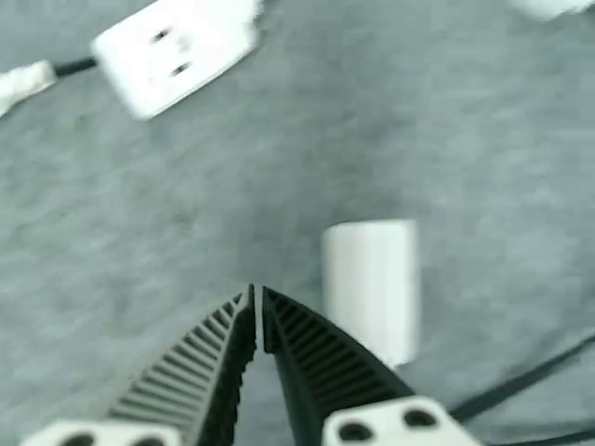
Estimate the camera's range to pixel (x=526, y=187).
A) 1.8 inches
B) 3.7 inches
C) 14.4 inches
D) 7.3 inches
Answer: D) 7.3 inches
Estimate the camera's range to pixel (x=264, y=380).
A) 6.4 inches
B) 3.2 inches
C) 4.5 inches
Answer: A) 6.4 inches
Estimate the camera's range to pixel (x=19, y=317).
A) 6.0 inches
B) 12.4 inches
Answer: A) 6.0 inches
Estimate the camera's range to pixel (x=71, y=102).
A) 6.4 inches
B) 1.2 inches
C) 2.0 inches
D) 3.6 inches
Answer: A) 6.4 inches
